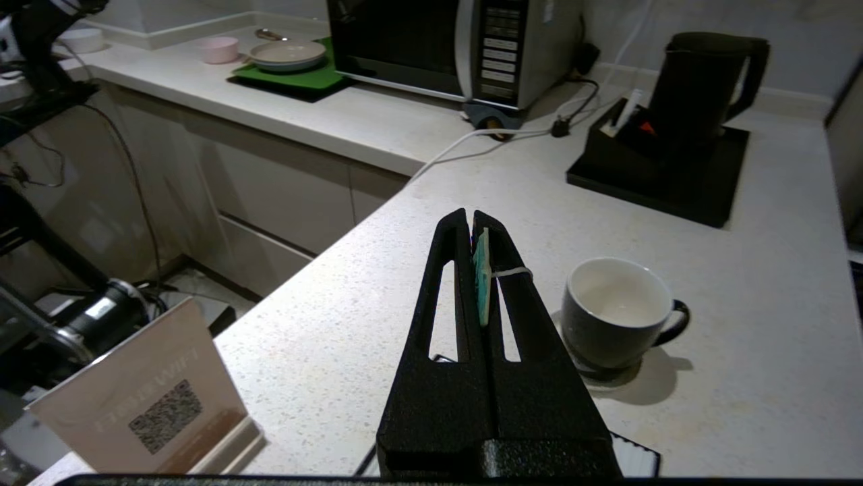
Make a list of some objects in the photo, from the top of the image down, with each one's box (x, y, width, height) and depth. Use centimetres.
microwave oven: [328, 0, 255, 110], 82.7 cm
black electric kettle: [649, 32, 121, 115], 73.6 cm
pink bowl: [198, 37, 41, 27], 121.3 cm
green mat: [233, 38, 112, 53], 106.5 cm
white plate: [250, 40, 76, 26], 112.9 cm
black tray: [567, 100, 183, 128], 70.4 cm
black and white mug: [560, 257, 130, 124], 43.6 cm
QR code sign: [129, 380, 73, 74], 31.0 cm

